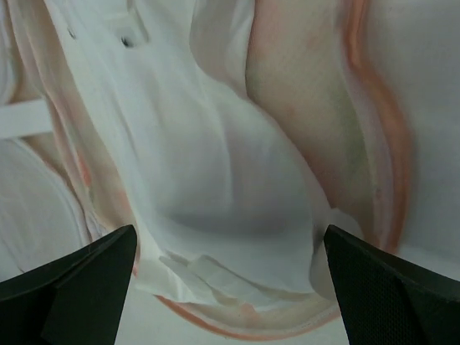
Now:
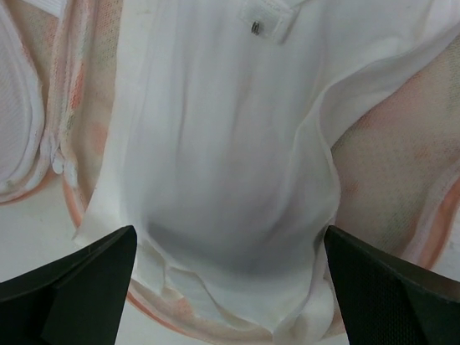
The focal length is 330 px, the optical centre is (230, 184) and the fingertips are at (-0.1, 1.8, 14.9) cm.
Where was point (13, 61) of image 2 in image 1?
[44, 174]
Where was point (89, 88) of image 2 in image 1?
[95, 167]
